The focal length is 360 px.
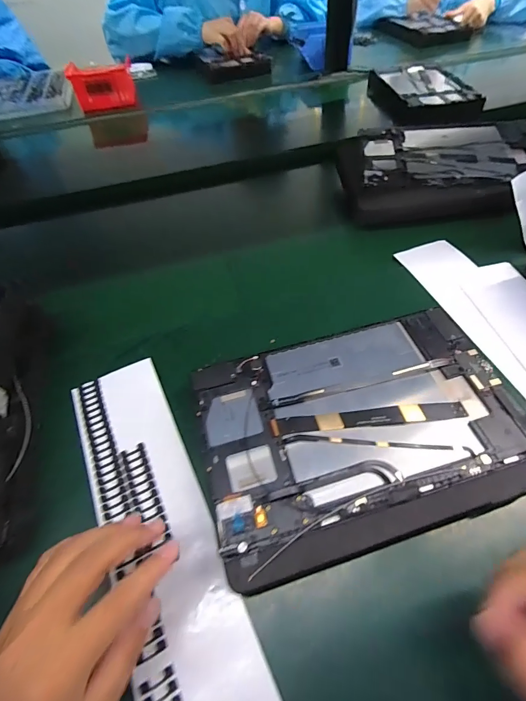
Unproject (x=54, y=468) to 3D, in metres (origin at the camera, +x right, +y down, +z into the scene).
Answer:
(-0.164, 0.093, 0.291)

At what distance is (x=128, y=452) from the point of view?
30.0 centimetres

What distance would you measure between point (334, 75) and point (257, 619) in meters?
1.01

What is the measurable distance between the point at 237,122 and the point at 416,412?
1248 millimetres

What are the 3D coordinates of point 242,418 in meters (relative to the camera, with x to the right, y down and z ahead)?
(-0.015, 0.054, 0.282)

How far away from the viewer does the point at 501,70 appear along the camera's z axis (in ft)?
2.46

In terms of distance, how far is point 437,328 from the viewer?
1.037 ft

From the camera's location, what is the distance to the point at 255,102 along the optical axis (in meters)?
1.13

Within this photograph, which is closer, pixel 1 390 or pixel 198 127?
pixel 1 390

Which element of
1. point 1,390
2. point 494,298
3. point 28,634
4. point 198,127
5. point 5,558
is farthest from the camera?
point 198,127

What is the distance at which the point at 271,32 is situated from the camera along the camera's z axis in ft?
3.16

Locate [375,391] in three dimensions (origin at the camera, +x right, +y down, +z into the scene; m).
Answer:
(0.092, 0.033, 0.286)

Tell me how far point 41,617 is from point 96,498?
0.355ft

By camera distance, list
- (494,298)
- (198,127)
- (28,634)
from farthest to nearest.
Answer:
(198,127) → (494,298) → (28,634)

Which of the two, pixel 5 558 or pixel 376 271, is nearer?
pixel 5 558

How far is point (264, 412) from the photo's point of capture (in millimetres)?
284

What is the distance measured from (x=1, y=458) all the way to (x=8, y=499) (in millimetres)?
30

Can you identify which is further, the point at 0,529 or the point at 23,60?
the point at 23,60

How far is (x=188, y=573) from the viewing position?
0.794 ft

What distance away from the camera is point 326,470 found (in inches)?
9.94

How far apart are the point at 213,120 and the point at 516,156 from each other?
1.01 metres

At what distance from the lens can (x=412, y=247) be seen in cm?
43.0

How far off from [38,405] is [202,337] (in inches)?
6.00
